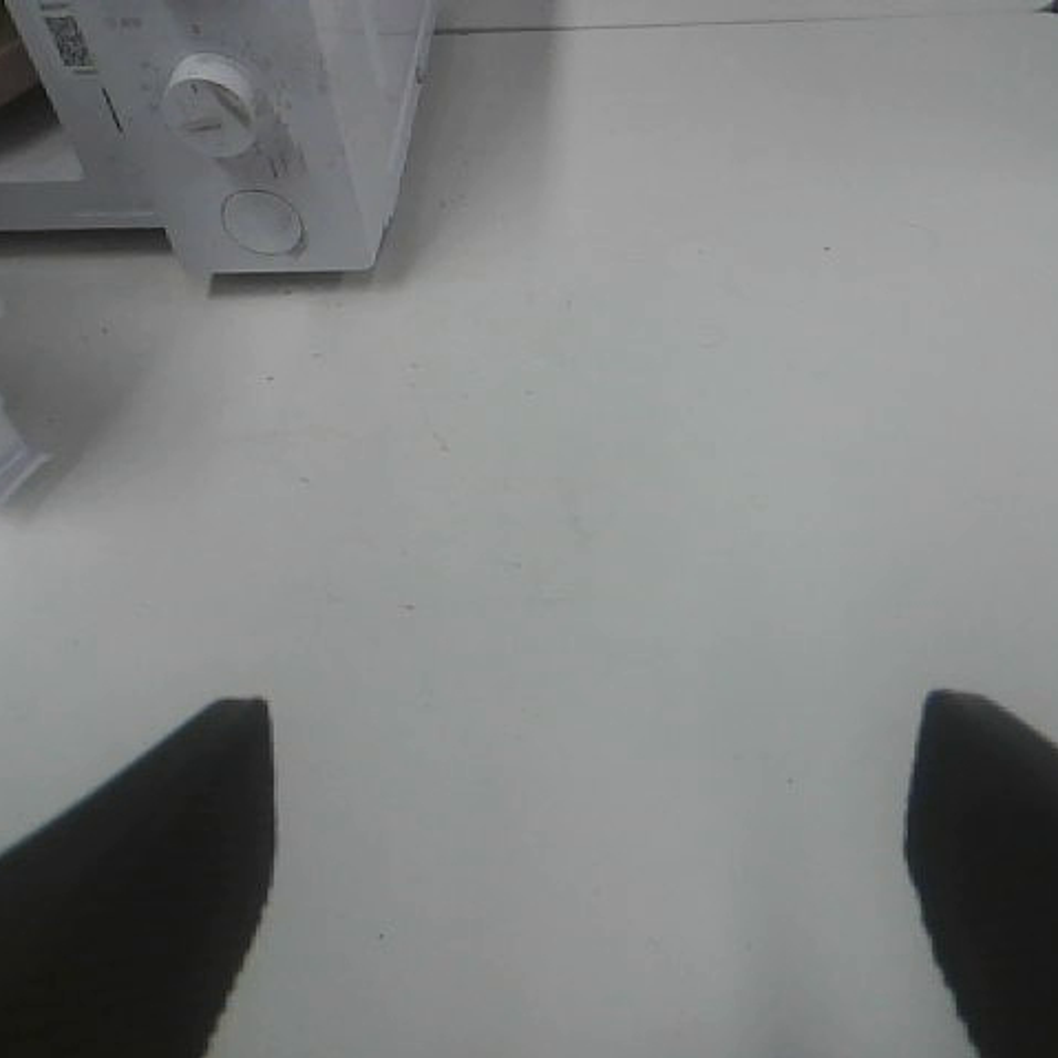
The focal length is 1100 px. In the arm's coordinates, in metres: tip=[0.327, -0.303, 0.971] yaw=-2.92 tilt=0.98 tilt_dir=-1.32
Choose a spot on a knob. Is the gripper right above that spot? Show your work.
Knob: pixel (210, 100)
Spot straight below the gripper: below the image
Error right in the image: about -0.150 m
Error up in the image: about 0.332 m
Image right, in the arm's axes = (cos(yaw), sin(yaw)) = (cos(-2.92), sin(-2.92)) = (-0.976, -0.220)
Image up, in the arm's axes = (-sin(yaw), cos(yaw)) = (0.220, -0.976)
Move = error right * image right + error up * image up = -0.150 * (-0.976, -0.220) + 0.332 * (0.220, -0.976) = (0.219, -0.291) m
New position = tip + move = (0.327, -0.303) + (0.219, -0.291) = (0.546, -0.594) m
Distance to move = sqrt(0.219^2 + (-0.291)^2) = 0.364 m
Lined up (within 0.02 m)? 0.364 >= 0.02, so no
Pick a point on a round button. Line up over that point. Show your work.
Round button: pixel (261, 219)
Spot straight below the gripper: below the image
Error right in the image: about -0.151 m
Error up in the image: about 0.345 m
Image right, in the arm's axes = (cos(yaw), sin(yaw)) = (cos(-2.92), sin(-2.92)) = (-0.976, -0.220)
Image up, in the arm's axes = (-sin(yaw), cos(yaw)) = (0.220, -0.976)
Move = error right * image right + error up * image up = -0.151 * (-0.976, -0.220) + 0.345 * (0.220, -0.976) = (0.223, -0.303) m
New position = tip + move = (0.327, -0.303) + (0.223, -0.303) = (0.550, -0.606) m
Distance to move = sqrt(0.223^2 + (-0.303)^2) = 0.376 m
Lined up to begin with (within 0.02 m)? 0.376 >= 0.02, so no
